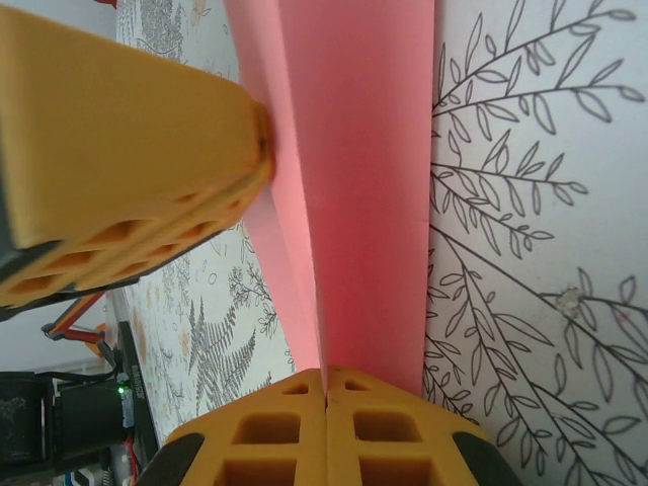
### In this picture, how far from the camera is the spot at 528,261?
6.2 cm, roughly.

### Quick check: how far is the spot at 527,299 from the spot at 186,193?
Approximately 5.9 cm.

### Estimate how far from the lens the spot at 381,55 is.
Looks like 7.6 cm.

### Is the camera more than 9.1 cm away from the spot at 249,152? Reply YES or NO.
NO

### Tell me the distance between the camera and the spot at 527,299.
About 6.3 cm from the camera.

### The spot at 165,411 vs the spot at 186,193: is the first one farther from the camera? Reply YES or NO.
YES

